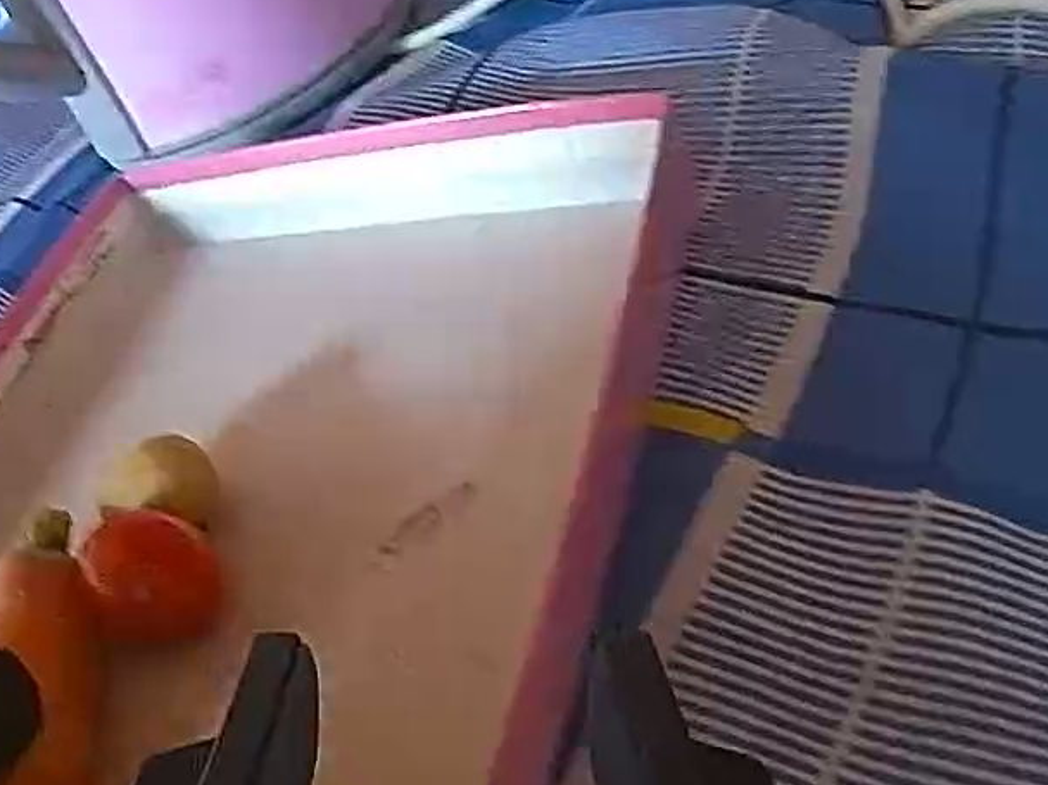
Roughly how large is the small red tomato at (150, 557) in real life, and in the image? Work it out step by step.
Physical span: about 2.8 cm
Edges: (150, 509), (150, 642)
Span in the image = 642 - 509 = 133 px
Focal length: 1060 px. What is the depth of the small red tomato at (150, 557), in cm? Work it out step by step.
Distance = focal length * physical span / span in the image = 1060 * 2.8 / 133 = 22.3 cm
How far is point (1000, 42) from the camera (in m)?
0.263
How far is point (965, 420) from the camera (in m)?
0.200
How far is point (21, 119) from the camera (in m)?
0.507
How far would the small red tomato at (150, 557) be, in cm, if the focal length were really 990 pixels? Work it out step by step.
Distance = focal length * physical span / span in the image = 990 * 2.8 / 133 = 20.8 cm
